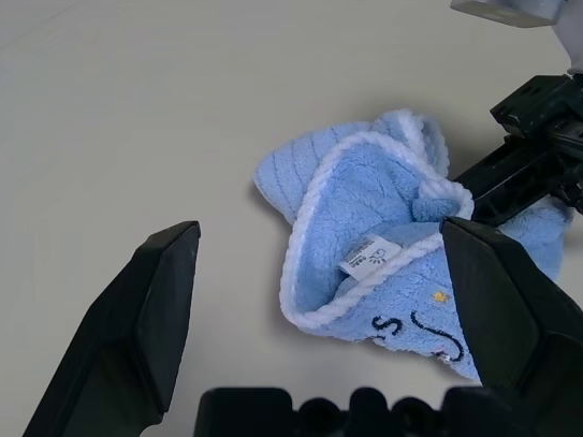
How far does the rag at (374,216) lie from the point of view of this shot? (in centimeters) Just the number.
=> 23.8
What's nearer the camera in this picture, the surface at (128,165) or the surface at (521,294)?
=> surface at (521,294)
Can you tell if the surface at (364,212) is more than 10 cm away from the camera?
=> Yep
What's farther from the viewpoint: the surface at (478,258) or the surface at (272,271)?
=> surface at (272,271)
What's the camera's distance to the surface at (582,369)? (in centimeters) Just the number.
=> 7.1
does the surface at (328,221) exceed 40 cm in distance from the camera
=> Nope
